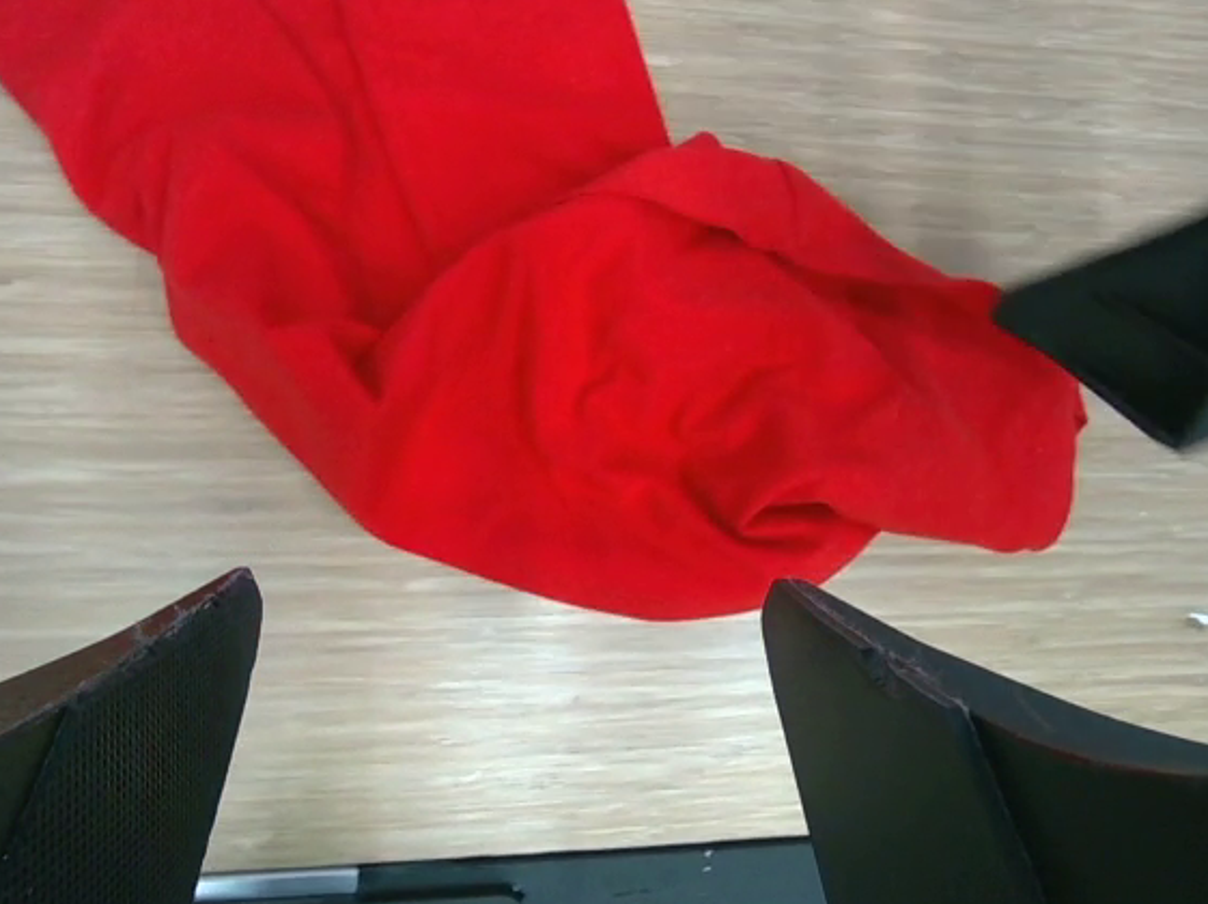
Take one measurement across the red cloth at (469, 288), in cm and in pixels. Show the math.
Actual size ≈ 22.6 cm
Endpoints: (316, 474), (647, 74)
Size in pixels = √((647 - 316)² + (474 - 74)²) = 519 px
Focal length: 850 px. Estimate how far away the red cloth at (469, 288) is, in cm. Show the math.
Distance from the camera = focal length · actual size / size in pixels = 850 · 22.6 / 519 = 37.0 cm
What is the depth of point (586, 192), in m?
0.32
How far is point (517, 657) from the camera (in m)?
0.37
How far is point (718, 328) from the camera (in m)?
0.34
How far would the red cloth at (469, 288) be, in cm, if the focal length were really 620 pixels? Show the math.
Distance from the camera = focal length · actual size / size in pixels = 620 · 22.6 / 519 = 27.0 cm
